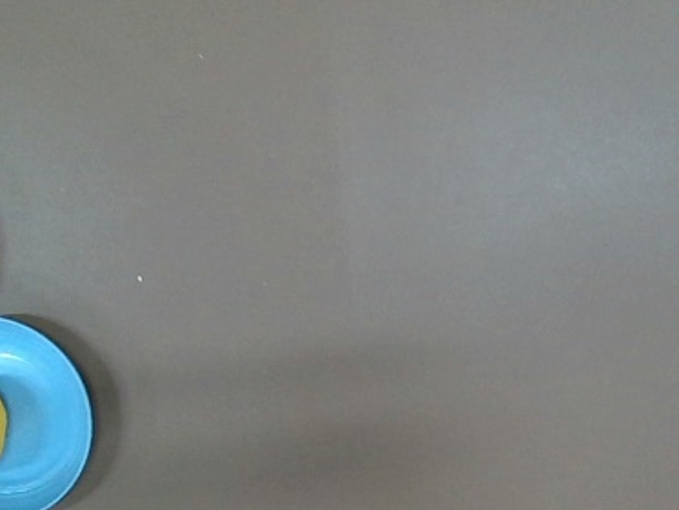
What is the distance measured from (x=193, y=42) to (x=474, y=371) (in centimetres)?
39.1

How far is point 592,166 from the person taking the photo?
612 millimetres

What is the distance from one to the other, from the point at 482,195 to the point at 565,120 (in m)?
0.10

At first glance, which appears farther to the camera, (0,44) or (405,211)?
(0,44)

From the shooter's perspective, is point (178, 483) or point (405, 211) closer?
point (405, 211)

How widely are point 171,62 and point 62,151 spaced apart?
131mm

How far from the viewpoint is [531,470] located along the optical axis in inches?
24.80

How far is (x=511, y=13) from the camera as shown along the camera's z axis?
2.031ft

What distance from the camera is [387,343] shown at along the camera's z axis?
2.121 feet

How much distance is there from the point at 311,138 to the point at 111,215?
0.653 feet

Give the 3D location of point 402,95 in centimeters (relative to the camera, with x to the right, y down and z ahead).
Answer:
(5.7, -14.2, 63.7)

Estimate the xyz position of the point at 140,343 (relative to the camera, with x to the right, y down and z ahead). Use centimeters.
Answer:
(-18.5, 8.5, 68.3)

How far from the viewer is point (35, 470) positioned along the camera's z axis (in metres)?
0.69

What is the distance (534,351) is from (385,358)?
0.451ft

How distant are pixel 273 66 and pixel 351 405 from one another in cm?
31.7

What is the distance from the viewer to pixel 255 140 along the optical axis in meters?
0.66

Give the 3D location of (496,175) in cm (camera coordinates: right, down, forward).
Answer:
(14.2, -7.2, 62.6)

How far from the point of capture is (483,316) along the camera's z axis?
63.2 centimetres

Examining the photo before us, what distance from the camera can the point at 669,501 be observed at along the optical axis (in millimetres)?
610

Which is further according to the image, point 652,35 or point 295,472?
point 295,472

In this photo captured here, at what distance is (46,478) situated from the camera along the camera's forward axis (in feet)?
2.26
